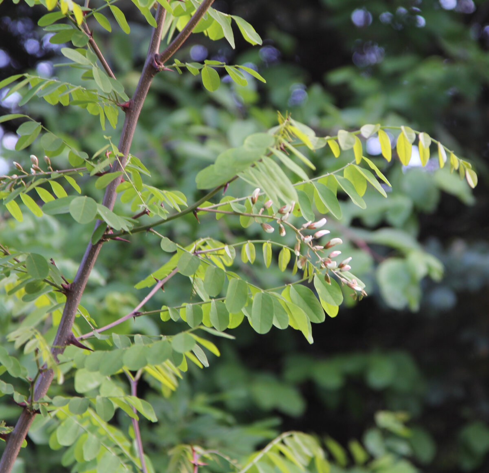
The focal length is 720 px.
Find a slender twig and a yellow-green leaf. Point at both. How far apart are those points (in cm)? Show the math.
Slender twig: pixel (135, 308), depth ≈ 59.6 cm
Yellow-green leaf: pixel (424, 147), depth ≈ 56.7 cm
Difference in the image plane ≈ 26.7 cm
Depth difference = 59.6 - 56.7 = 2.9 cm
Total distance = √(difference in the image plane² + depth difference²) = √(26.7² + 2.9²) = 26.9 cm
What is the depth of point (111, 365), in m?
0.522
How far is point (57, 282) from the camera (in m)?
0.574
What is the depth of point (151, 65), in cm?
58.4
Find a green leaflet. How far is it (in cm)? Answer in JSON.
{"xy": [262, 312], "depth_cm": 56.2}
